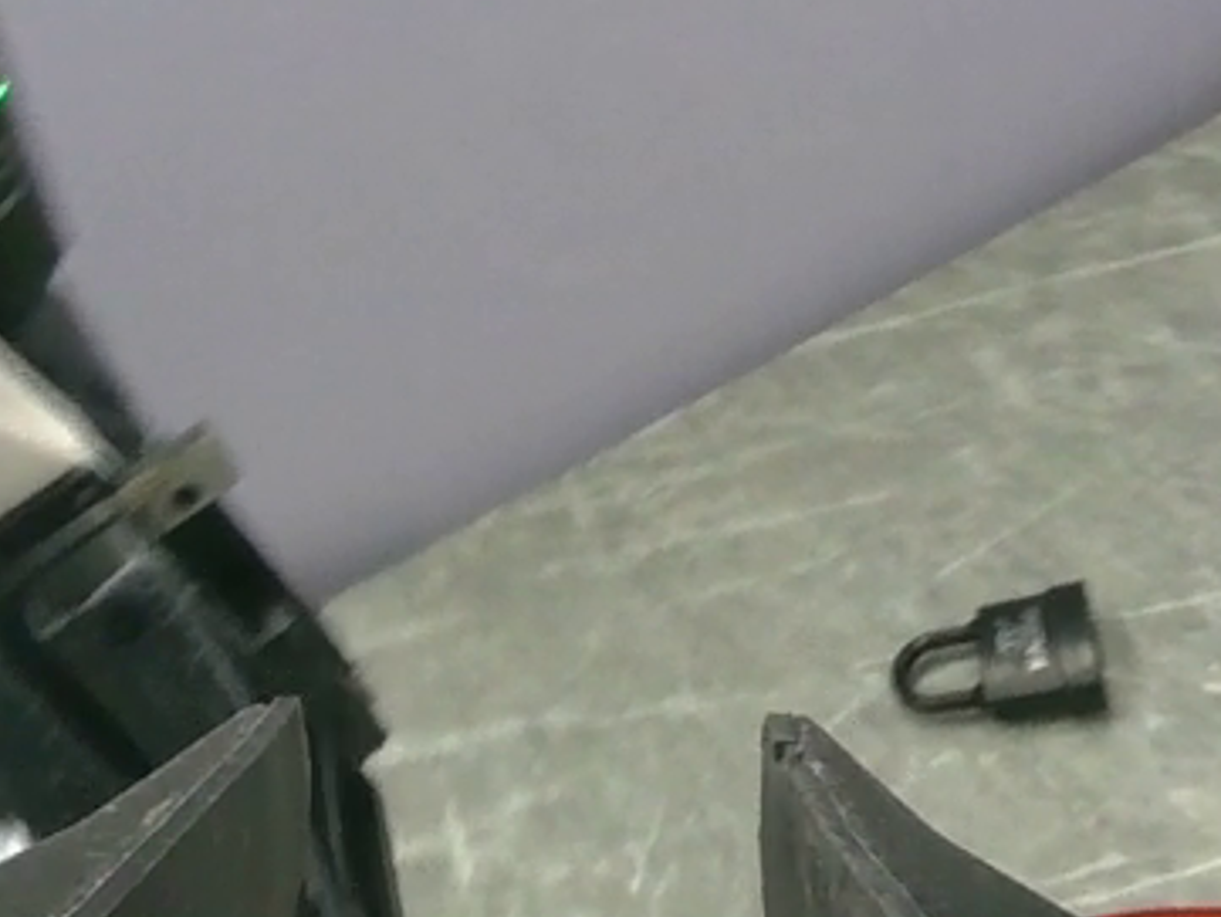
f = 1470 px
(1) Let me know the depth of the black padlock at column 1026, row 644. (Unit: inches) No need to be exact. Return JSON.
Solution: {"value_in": 24}
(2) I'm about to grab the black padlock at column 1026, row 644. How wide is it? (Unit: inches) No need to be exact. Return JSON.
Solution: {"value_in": 2}
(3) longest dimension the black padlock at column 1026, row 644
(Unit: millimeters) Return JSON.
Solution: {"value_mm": 88}
